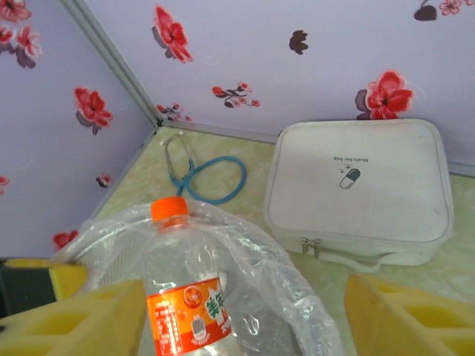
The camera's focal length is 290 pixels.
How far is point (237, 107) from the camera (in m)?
0.664
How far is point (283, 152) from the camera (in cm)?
51.3
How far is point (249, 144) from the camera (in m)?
0.671
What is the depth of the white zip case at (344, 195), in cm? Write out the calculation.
Actual span ≈ 25.8 cm
Opposite edges: (265, 198), (451, 193)
Span in the image = √((451 - 265)² + (198 - 193)²) = 186 px
Distance = focal length × actual span / span in the image = 290 × 25.8 / 186 = 40.2 cm
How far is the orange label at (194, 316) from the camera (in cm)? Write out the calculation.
Actual span ≈ 5.3 cm
Opposite edges: (151, 327), (226, 309)
Span in the image = √((226 - 151)² + (327 - 309)²) = 77 px
Distance = focal length × actual span / span in the image = 290 × 5.3 / 77 = 20.0 cm
